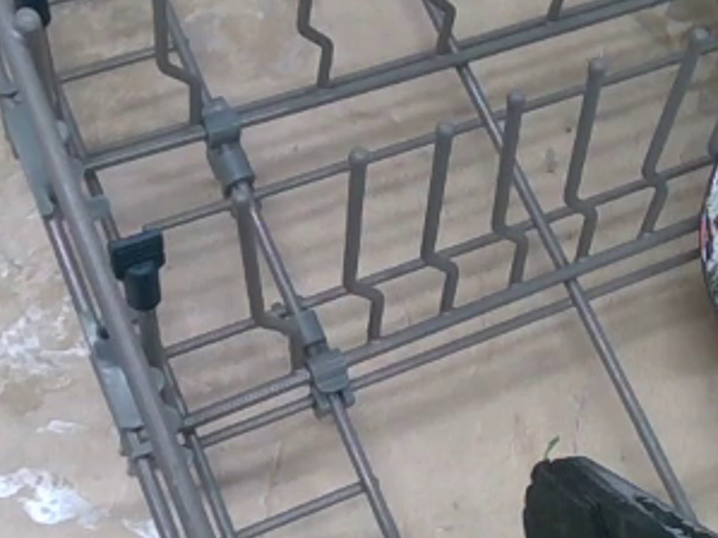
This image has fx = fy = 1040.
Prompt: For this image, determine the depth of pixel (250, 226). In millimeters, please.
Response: about 346 millimeters

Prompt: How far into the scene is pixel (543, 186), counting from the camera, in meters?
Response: about 0.386 meters

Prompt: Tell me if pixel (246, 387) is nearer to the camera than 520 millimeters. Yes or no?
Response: yes

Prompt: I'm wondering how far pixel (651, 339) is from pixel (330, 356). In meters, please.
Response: about 0.123 meters

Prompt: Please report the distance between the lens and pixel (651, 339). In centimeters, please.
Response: about 37.5 centimeters

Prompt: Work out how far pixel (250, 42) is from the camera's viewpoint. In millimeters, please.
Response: about 384 millimeters

